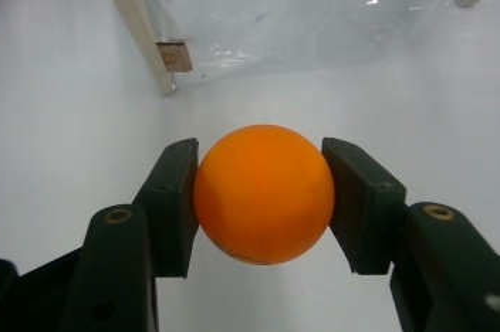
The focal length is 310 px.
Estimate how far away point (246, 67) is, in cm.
23.4
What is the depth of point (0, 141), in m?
0.253
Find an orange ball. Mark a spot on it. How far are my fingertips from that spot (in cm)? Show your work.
Where the fingertips would meet: pixel (262, 188), depth ≈ 11.2 cm
Orange ball: pixel (264, 189), depth ≈ 8.4 cm
Ahead = object depth − fingertip depth = 8.4 − 11.2 = -2.8 cm
Right of the fingertips ≈ -0.2 cm
Down from the fingertips ≈ -0.1 cm
Total distance = √(ahead² + right² + down²) = √((-2.8)² + (-0.2)² + (-0.1)²) = 2.8 cm
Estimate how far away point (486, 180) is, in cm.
20.4
